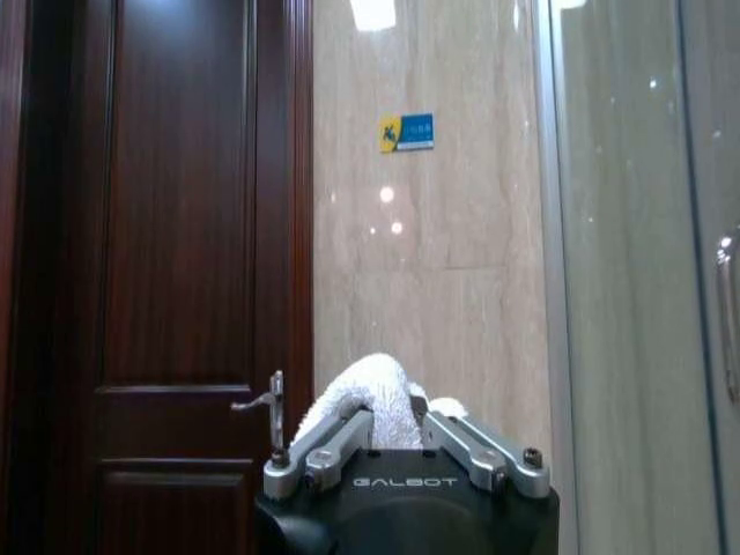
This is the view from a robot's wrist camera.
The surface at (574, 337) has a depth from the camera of seventy-six centimetres.
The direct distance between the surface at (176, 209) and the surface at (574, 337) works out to one hundred one centimetres.
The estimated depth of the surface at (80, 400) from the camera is one hundred one centimetres.
